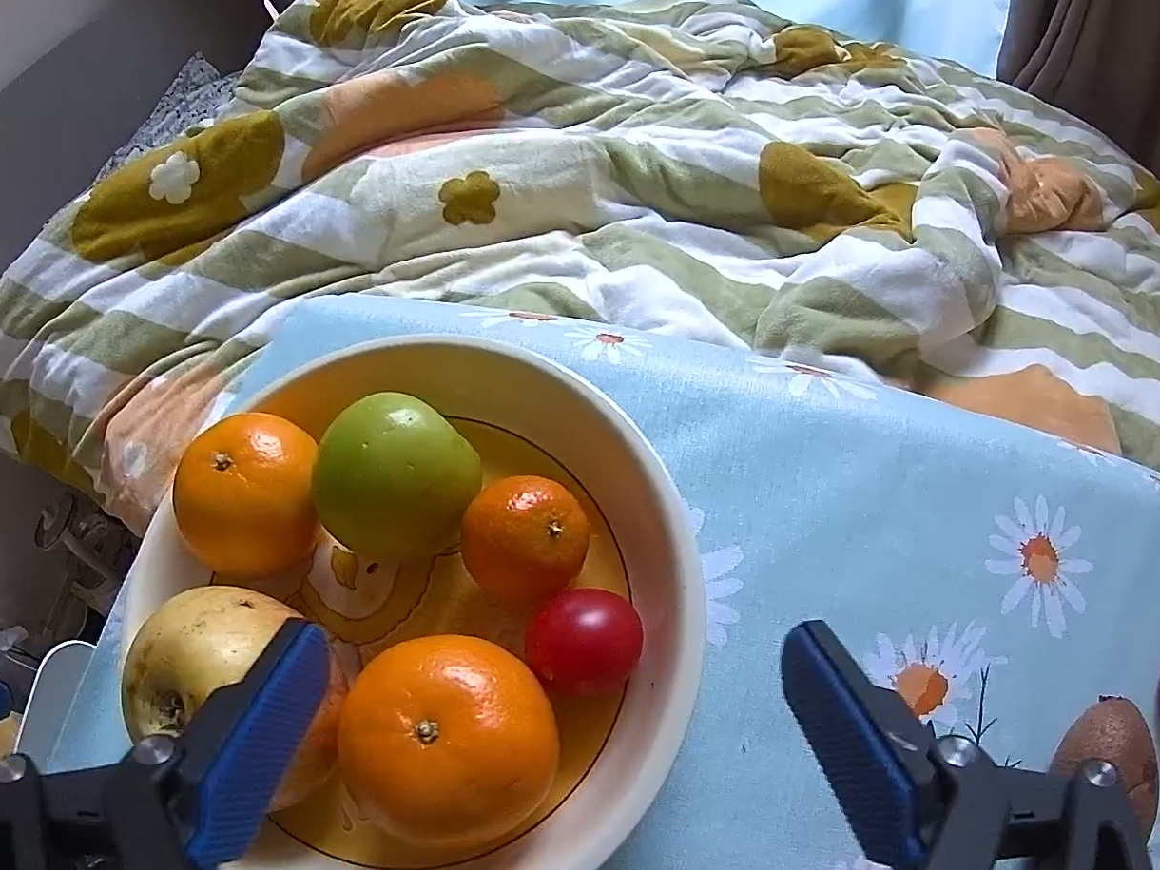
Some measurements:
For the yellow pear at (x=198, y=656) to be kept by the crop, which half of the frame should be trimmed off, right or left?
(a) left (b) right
b
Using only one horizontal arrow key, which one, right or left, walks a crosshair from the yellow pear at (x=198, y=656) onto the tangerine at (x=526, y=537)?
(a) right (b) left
a
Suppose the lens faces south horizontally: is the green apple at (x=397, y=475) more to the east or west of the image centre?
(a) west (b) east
b
